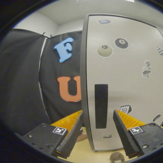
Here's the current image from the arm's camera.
**Question:** What is the distance between the camera and pixel (64, 96)?
(a) 127 centimetres
(b) 230 centimetres
(c) 71 centimetres
**Answer:** (c)

**Question:** depth from camera for pixel (49, 112)
(a) 77 centimetres
(b) 113 centimetres
**Answer:** (a)

**Question:** What depth does the camera see pixel (74, 87) at?
(a) 37 centimetres
(b) 20 centimetres
(c) 67 centimetres
**Answer:** (c)

**Question:** Please tell me the depth of pixel (51, 70) as seen from the camera.
(a) 14 centimetres
(b) 78 centimetres
(c) 25 centimetres
(d) 44 centimetres
**Answer:** (b)

**Question:** For this image, determine the depth of pixel (69, 34).
(a) 77 centimetres
(b) 36 centimetres
**Answer:** (a)

**Question:** Tell me which of pixel (78, 59) and pixel (49, 49) sits nearer to the lens.
(a) pixel (78, 59)
(b) pixel (49, 49)
**Answer:** (a)

**Question:** How far apart, point to point, are pixel (64, 96) and pixel (69, 34)?
(a) 89 centimetres
(b) 220 centimetres
(c) 140 centimetres
**Answer:** (a)

